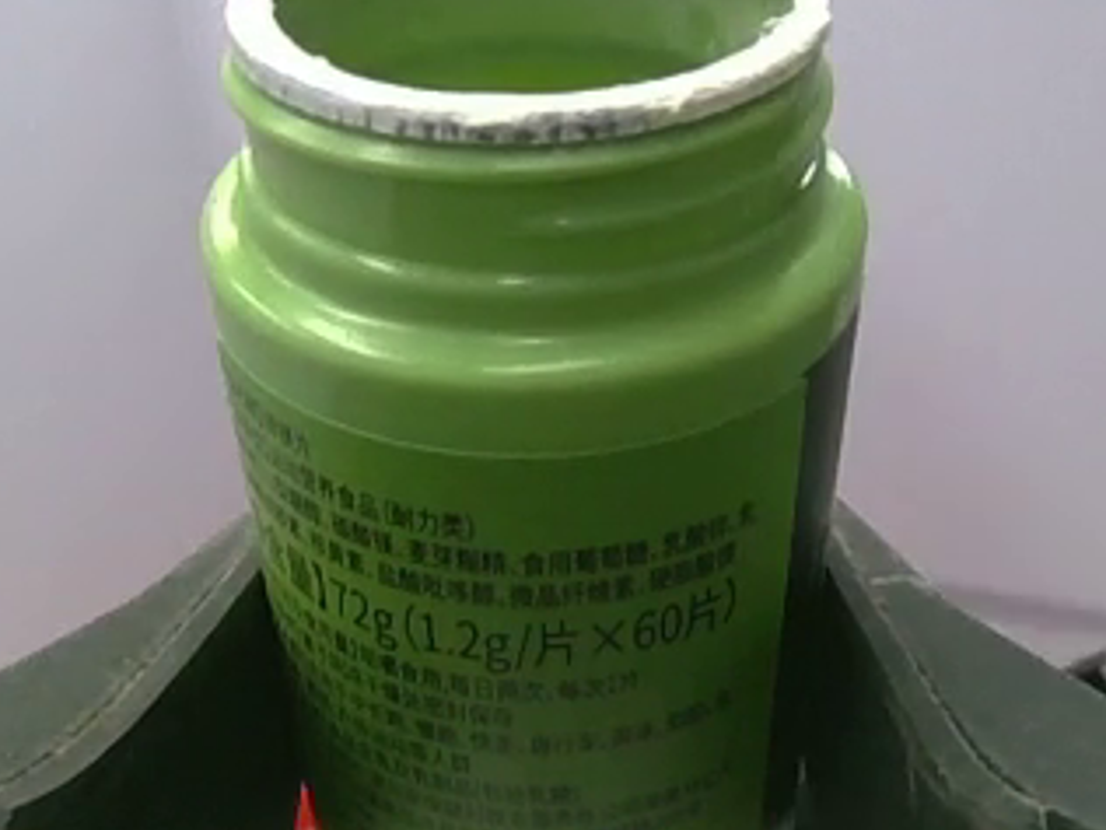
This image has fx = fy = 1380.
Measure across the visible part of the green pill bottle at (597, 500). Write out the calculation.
Physical size ≈ 4.4 cm
Edge pixels: (247, 461), (824, 526)
Size in the image = √((824 - 247)² + (526 - 461)²) = 581 px
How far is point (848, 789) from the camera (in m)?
0.109
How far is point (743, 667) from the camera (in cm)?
10.6
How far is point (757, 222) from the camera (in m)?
0.088
